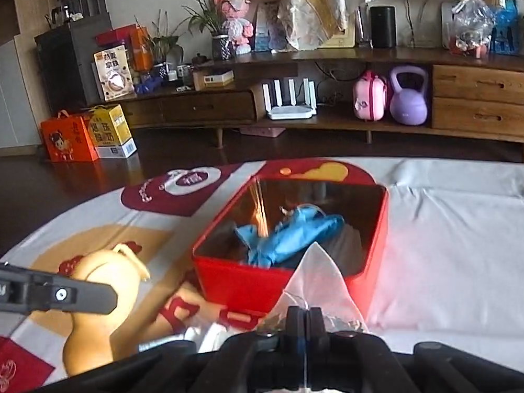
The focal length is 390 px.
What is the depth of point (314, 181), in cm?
49.8
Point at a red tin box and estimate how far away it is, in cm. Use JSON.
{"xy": [239, 286], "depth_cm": 37.5}
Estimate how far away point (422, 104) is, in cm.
158.9
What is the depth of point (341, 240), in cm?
42.5
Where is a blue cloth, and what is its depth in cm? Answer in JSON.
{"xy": [309, 224], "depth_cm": 44.3}
